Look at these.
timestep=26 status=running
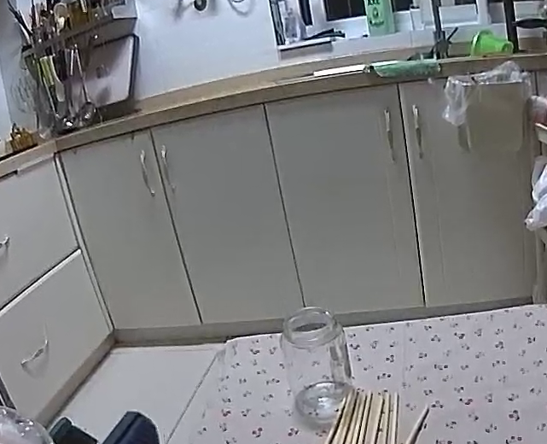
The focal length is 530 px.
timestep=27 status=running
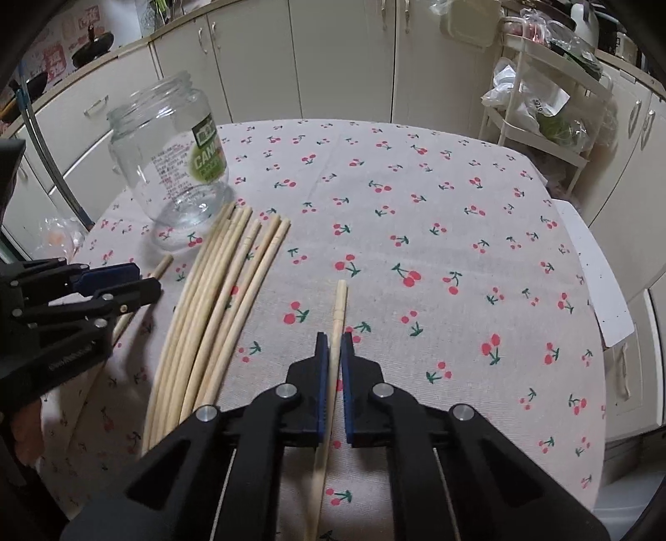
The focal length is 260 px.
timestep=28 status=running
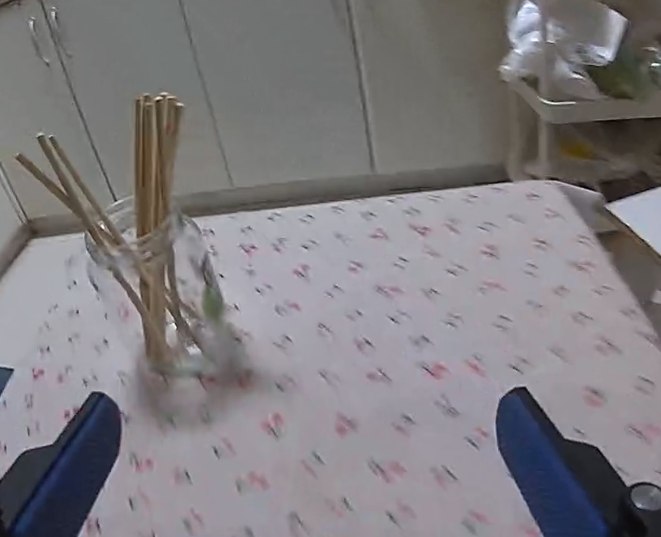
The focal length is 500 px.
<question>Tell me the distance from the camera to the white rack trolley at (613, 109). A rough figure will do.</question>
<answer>The depth is 0.8 m.</answer>
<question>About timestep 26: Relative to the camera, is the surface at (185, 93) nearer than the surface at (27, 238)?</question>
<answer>no</answer>
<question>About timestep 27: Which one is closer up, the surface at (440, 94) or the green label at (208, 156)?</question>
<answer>Should be the green label at (208, 156).</answer>
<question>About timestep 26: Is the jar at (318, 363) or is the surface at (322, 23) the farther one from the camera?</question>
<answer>The surface at (322, 23), by depth.</answer>
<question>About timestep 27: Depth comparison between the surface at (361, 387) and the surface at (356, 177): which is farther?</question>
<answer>The surface at (356, 177).</answer>
